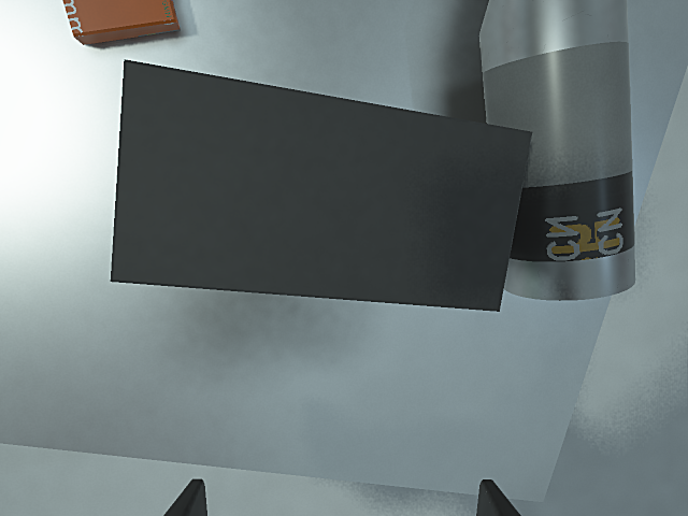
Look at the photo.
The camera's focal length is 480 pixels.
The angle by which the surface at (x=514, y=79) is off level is 65°.
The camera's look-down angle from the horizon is 74°.
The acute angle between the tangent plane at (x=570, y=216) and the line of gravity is 62°.
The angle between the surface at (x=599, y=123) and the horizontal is 4°.
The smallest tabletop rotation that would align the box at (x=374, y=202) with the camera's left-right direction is 8°.
